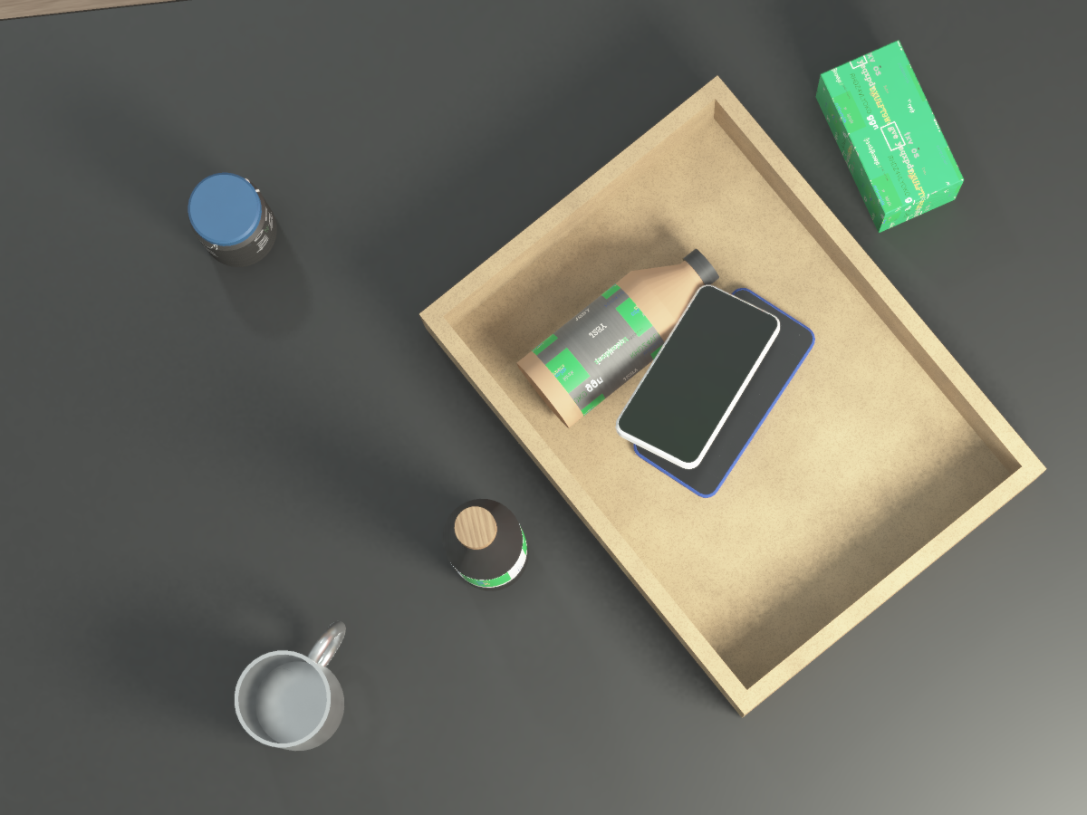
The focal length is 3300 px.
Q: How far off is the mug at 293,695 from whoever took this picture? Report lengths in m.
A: 2.61 m
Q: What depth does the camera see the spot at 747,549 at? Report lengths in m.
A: 2.61 m
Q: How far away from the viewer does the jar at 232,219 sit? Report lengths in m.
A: 2.56 m
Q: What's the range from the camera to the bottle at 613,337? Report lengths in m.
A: 2.57 m
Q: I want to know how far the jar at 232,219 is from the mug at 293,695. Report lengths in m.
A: 0.38 m
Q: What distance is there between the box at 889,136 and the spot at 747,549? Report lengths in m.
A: 0.34 m
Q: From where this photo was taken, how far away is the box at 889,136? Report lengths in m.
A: 2.57 m
